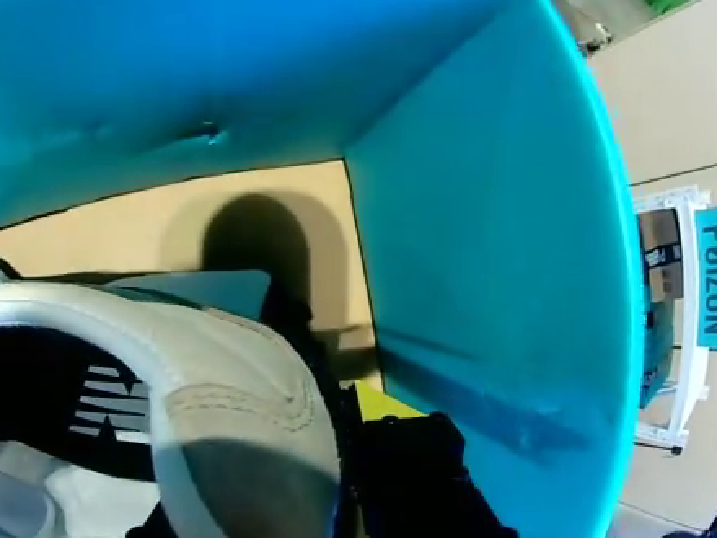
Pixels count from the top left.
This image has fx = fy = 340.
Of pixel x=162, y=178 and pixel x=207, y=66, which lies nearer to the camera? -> Pixel x=207, y=66.
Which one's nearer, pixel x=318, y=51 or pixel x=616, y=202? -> Pixel x=616, y=202.
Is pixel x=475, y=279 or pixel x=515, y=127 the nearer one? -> Pixel x=515, y=127.
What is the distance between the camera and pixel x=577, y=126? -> Around 56 millimeters.
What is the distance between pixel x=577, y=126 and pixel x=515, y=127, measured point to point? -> Around 18 millimeters.
